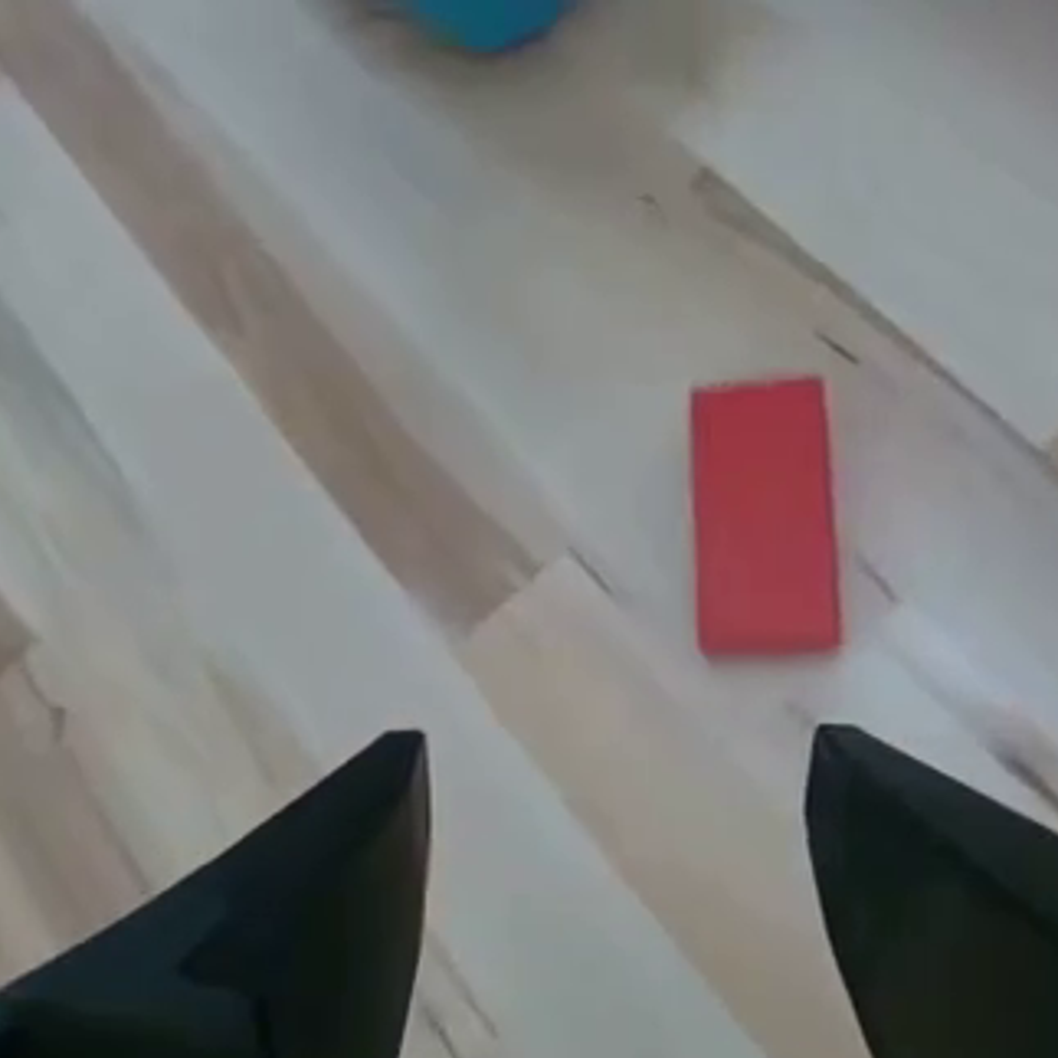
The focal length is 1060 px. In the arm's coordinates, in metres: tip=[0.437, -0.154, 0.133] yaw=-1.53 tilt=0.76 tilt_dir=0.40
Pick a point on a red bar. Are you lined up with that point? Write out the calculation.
Red bar: at (764, 515)
Where the gripper would land if it went straight down: (758, 879)
Error right in the image ≈ 0.009 m
Error up in the image ≈ 0.075 m
Image right, in the arm's axes = (cos(yaw), sin(yaw)) = (cos(-1.53), sin(-1.53)) = (0.041, -0.999)
Image up, in the arm's axes = (-sin(yaw), cos(yaw)) = (0.999, 0.041)
Move = error right × image right + error up × image up = 0.009 × (0.041, -0.999) + 0.075 × (0.999, 0.041) = (0.075, -0.006) m
Goal = tip + move = (0.437, -0.154) + (0.075, -0.006) = (0.512, -0.160) m
Distance to move = √(0.075² + (-0.006)²) = 0.075 m
Lined up (within 0.02 m)? 0.075 ≥ 0.02, so no
